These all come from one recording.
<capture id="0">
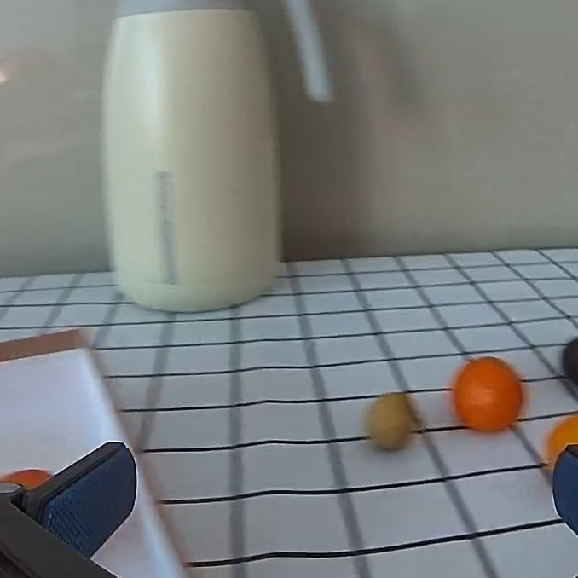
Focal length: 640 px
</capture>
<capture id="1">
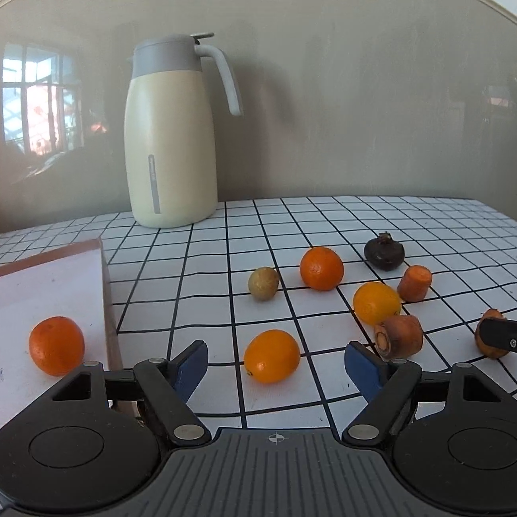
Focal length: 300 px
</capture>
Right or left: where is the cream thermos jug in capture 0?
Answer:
left
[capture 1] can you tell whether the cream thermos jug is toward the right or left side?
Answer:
left
